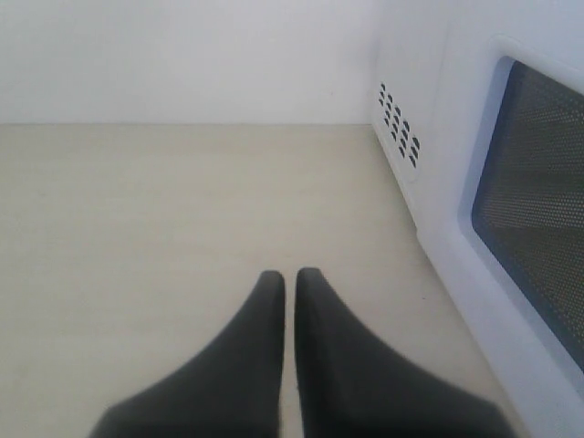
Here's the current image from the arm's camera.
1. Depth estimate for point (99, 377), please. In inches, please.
About 11.7 in
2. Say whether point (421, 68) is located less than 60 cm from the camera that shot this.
Yes
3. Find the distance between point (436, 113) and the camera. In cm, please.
About 37.7 cm
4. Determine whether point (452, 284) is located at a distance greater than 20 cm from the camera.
Yes
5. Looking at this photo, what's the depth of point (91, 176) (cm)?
About 52.2 cm
